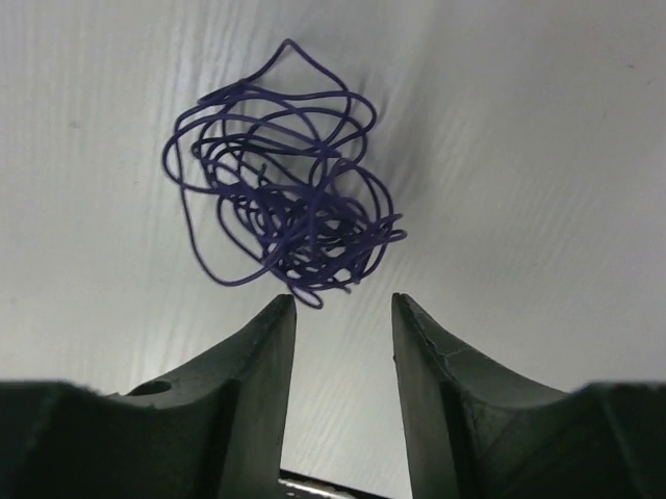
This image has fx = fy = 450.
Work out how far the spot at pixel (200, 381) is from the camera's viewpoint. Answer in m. 0.079 m
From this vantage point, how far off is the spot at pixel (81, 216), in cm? 19.1 cm
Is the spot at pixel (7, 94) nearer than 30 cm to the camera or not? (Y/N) Y
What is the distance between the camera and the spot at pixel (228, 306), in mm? 203 mm
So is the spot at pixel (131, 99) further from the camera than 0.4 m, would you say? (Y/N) N
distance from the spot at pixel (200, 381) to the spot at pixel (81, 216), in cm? 14.4 cm
